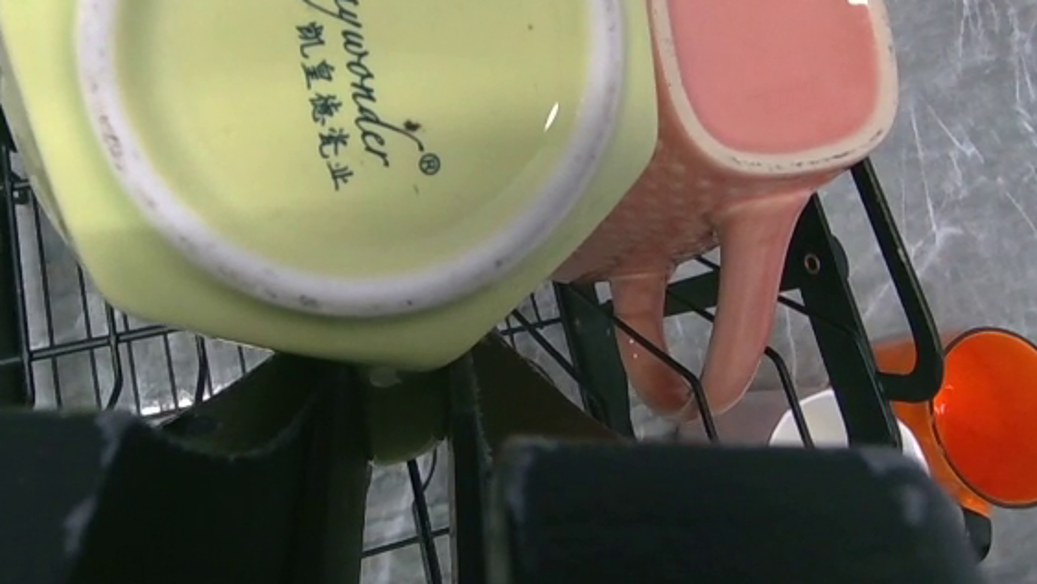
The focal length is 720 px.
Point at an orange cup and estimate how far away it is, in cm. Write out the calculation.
Location: (973, 430)
Edges: (965, 332), (965, 505)
Size in pixels = 505 - 332 = 173 px
Physical size ≈ 8.7 cm
Distance from the camera = focal length * physical size / size in pixels = 720 * 8.7 / 173 = 36.2 cm
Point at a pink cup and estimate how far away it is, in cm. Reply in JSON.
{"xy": [772, 48], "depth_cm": 13.0}
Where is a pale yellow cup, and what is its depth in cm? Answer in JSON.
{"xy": [319, 21], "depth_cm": 8.3}
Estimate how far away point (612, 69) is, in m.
0.09
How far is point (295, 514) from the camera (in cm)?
6.2
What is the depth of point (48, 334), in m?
0.37
